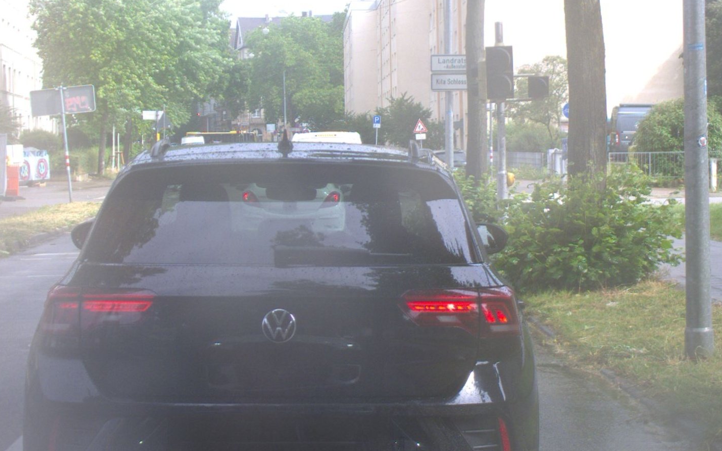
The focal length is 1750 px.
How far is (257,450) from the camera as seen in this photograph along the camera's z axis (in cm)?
537

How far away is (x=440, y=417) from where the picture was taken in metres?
5.49

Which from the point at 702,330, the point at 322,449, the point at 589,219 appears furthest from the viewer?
the point at 589,219

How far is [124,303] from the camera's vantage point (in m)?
5.56

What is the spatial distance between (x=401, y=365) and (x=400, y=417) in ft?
0.57

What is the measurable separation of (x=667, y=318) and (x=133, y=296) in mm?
9786

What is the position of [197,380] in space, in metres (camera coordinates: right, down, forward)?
(-0.51, 0.48, 5.49)

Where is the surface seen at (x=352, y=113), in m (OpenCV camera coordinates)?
(-0.17, -2.23, 34.93)

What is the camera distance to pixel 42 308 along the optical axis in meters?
5.49

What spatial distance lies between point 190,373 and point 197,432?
0.20m

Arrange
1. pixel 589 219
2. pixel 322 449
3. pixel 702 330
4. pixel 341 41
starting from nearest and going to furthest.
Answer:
pixel 322 449 → pixel 702 330 → pixel 589 219 → pixel 341 41

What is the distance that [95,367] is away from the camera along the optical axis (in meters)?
5.50

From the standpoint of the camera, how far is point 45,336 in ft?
17.9

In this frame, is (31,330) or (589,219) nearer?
(31,330)

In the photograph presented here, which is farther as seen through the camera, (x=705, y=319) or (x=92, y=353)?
(x=705, y=319)

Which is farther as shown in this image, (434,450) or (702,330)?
(702,330)

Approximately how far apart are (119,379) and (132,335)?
0.15m

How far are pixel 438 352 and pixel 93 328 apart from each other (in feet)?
3.59

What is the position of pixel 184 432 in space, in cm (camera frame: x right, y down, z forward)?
(-56, 65, 551)

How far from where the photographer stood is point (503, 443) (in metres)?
5.56

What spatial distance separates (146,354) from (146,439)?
0.87 feet

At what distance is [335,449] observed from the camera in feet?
17.7

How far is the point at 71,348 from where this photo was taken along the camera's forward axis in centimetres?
554
